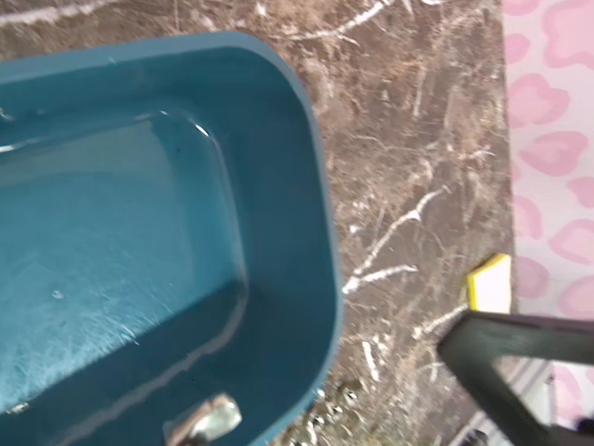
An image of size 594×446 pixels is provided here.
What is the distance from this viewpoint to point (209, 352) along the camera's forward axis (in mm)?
229

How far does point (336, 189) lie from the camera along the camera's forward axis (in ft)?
1.05

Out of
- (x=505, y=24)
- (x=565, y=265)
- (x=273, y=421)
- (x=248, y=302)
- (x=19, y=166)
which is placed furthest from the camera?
(x=565, y=265)

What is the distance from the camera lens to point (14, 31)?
0.500 feet

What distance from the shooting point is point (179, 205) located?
0.706 feet

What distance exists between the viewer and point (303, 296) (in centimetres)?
22.7

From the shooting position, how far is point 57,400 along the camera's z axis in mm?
167

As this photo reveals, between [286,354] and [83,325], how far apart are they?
0.11 m

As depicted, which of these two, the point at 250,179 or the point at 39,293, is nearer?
the point at 39,293

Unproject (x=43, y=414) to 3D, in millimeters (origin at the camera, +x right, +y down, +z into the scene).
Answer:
(-116, 84, 163)

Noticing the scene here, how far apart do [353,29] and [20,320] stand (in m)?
0.29

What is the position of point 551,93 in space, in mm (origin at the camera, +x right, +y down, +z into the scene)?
(283, -141, 593)

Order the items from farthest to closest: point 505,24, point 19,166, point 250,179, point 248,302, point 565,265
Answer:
point 565,265
point 505,24
point 248,302
point 250,179
point 19,166

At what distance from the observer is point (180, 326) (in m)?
0.22

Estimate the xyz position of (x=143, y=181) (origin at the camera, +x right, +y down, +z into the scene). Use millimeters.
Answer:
(-79, -20, 199)

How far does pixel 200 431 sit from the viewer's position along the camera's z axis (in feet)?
0.29

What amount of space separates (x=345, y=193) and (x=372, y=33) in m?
0.12

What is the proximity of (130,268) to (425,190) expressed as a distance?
0.964 ft

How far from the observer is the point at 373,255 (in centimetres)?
35.9

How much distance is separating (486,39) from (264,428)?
17.35 inches

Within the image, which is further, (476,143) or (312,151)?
(476,143)

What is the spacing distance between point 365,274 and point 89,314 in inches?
8.98

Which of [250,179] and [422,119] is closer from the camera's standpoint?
[250,179]
